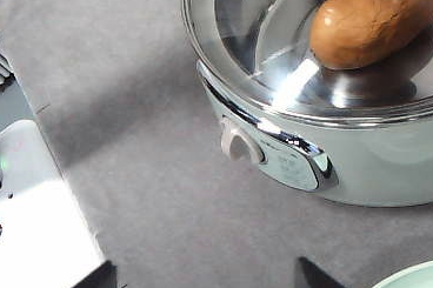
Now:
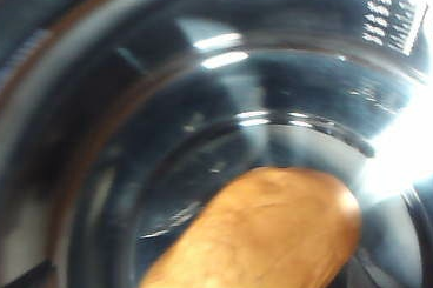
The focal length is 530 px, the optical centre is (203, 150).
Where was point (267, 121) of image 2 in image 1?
out of view
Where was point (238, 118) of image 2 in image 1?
out of view
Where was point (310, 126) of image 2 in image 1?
out of view
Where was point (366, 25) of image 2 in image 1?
out of view
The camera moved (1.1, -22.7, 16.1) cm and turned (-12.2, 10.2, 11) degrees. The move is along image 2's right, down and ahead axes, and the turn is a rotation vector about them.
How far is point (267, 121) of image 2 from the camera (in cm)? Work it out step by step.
Match in image 1: out of view, so can't triangulate
Depth ≈ 24.1 cm
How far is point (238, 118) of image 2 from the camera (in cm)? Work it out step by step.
Match in image 1: out of view, so can't triangulate
Depth ≈ 24.3 cm
